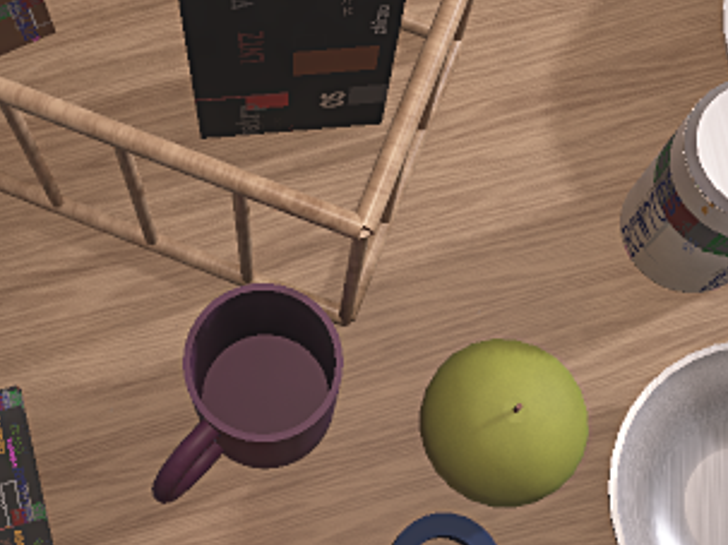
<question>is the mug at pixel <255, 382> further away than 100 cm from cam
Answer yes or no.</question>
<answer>no</answer>
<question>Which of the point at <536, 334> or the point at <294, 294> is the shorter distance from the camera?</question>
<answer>the point at <294, 294></answer>
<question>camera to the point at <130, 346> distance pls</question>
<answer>~65.5 cm</answer>
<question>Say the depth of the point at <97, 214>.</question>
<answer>~65.9 cm</answer>
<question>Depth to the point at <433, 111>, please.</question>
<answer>~68.4 cm</answer>
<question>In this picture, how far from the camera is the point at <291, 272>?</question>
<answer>~66.9 cm</answer>
